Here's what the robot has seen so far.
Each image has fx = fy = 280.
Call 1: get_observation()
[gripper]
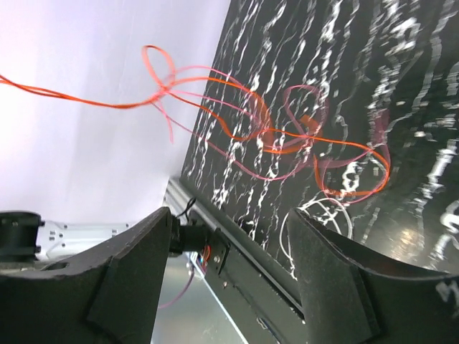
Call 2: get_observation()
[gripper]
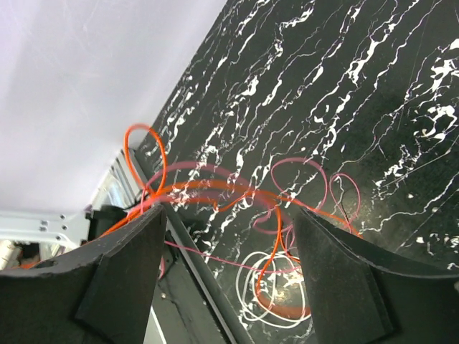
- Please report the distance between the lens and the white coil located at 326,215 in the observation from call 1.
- The camera is separated from the white coil located at 326,215 in the observation from call 1 by 41.0 cm.
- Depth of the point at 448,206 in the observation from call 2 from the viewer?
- The distance from the camera to the point at 448,206 in the observation from call 2 is 29.1 cm.
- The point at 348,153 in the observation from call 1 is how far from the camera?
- From where the picture was taken, the point at 348,153 in the observation from call 1 is about 39.4 cm away.
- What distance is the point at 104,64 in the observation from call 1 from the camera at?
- The camera sees the point at 104,64 in the observation from call 1 at a depth of 71.6 cm.
